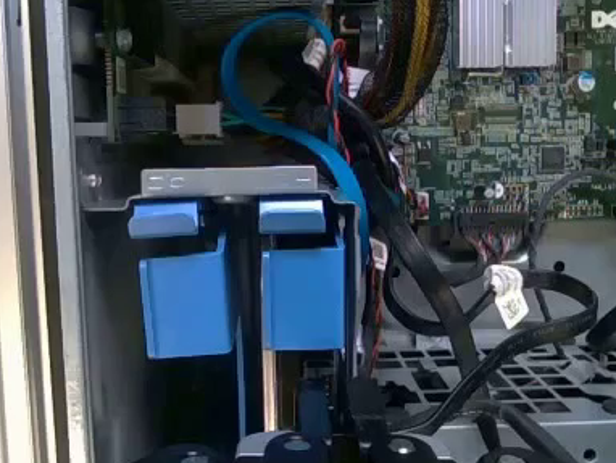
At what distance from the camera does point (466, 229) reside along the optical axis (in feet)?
0.973

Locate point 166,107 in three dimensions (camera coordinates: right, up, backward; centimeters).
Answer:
(-4.0, 3.5, -17.7)

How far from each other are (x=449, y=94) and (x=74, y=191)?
7.56 inches

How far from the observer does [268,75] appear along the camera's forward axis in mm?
248

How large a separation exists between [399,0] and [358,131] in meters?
0.046

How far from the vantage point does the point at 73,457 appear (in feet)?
0.512

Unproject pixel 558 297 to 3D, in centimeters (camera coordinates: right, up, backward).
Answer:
(12.0, -3.1, -31.0)

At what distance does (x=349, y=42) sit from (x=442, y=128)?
2.31 inches

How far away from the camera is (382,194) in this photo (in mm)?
211

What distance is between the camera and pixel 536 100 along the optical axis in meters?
0.292

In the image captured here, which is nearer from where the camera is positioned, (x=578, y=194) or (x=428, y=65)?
(x=428, y=65)

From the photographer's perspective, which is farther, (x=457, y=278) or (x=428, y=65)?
(x=457, y=278)

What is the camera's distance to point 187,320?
16.2 cm

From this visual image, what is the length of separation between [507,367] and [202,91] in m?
0.172

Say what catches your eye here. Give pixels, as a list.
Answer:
- blue wire (231, 71)

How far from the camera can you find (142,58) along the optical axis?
0.179 metres

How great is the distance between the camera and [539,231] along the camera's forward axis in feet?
0.962

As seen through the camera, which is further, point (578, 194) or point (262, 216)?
point (578, 194)
